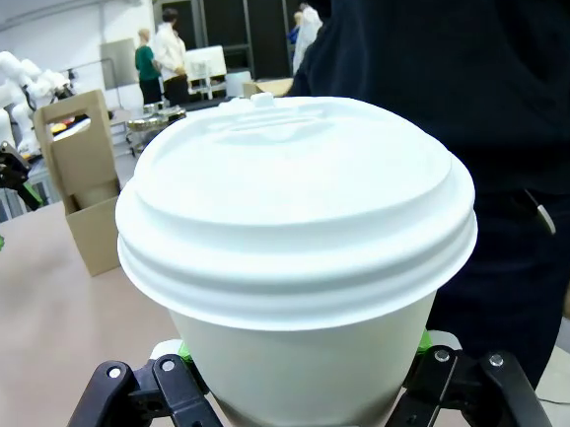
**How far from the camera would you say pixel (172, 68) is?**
366.2 cm

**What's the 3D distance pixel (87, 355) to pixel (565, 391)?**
158.2 cm

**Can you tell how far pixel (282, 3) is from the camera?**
623.3 cm

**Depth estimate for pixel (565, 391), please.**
97.9 cm

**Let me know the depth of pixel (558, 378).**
105.1 cm

